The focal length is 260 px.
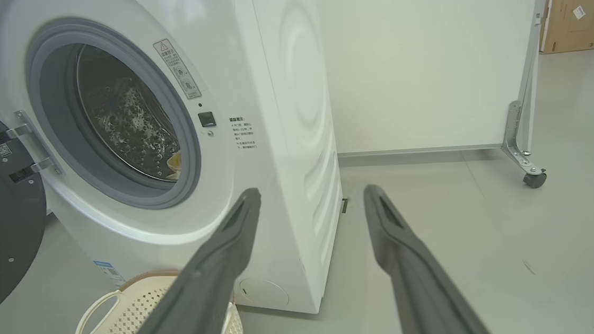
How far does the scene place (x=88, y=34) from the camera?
0.366 metres

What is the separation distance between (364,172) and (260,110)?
2.569ft

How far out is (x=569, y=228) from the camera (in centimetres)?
61.9

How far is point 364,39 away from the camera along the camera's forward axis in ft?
2.646

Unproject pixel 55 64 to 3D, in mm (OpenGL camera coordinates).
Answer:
(-408, 173, -439)

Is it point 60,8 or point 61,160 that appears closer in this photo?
point 60,8

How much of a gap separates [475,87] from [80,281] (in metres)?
1.406

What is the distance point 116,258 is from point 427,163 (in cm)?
105.2

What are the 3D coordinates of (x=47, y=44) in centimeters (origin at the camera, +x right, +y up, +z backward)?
(-37.9, 18.5, -39.0)

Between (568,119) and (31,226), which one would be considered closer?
(31,226)

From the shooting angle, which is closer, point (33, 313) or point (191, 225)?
point (191, 225)

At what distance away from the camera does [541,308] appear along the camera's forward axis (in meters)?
0.487

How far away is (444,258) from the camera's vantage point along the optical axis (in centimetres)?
63.7

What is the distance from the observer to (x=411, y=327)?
62mm

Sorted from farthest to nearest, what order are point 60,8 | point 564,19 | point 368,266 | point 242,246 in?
point 564,19
point 368,266
point 60,8
point 242,246

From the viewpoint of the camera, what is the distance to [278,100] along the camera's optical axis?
38.7 centimetres

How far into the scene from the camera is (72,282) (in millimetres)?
834

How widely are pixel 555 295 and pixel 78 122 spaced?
105.6cm

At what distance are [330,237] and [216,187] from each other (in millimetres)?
366

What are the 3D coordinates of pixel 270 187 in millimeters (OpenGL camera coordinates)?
(-39, -31, -403)

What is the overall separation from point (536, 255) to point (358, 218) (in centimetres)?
46.0

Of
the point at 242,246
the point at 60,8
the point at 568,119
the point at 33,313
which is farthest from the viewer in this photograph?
the point at 568,119

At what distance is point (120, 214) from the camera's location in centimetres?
57.8
